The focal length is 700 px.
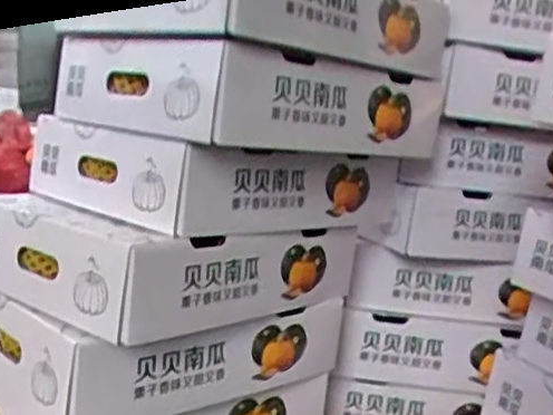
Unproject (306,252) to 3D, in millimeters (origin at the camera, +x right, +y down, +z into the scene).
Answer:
(32, 49, 752)

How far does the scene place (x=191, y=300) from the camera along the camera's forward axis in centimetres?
62.3

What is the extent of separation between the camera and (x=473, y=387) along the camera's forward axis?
2.935 ft

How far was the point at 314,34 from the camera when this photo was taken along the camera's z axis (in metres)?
0.63

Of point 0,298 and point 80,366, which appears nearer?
point 80,366

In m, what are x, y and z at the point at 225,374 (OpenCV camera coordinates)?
(-0.051, 0.168, 0.701)

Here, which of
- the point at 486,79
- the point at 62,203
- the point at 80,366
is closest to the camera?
the point at 80,366

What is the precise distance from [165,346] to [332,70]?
0.986 feet

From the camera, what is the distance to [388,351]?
35.09 inches

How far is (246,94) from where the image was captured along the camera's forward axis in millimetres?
582

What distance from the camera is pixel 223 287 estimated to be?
0.66 meters

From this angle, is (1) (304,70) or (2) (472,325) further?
(2) (472,325)

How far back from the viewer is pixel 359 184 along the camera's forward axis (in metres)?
0.80

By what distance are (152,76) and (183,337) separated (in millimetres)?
241

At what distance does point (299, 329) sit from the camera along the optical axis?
765 millimetres

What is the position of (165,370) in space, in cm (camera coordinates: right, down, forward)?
(-10.3, 15.2, 64.9)

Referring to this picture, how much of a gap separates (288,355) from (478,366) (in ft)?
0.94

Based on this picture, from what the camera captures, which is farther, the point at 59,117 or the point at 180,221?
the point at 59,117

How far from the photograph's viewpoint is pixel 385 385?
2.975ft

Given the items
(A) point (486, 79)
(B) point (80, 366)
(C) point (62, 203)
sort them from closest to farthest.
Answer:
(B) point (80, 366) < (C) point (62, 203) < (A) point (486, 79)

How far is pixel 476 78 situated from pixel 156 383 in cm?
50.9

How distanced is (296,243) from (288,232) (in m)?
0.02

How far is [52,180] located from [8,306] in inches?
5.64
